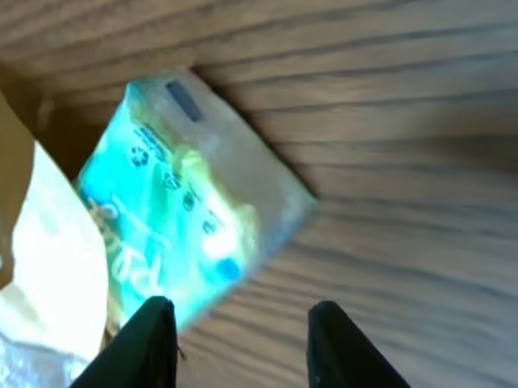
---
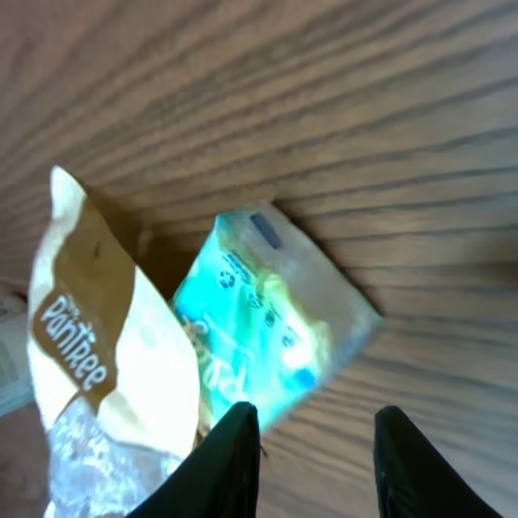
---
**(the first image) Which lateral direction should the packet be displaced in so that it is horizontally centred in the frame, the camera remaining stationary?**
Right.

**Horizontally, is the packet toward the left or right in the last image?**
Left.

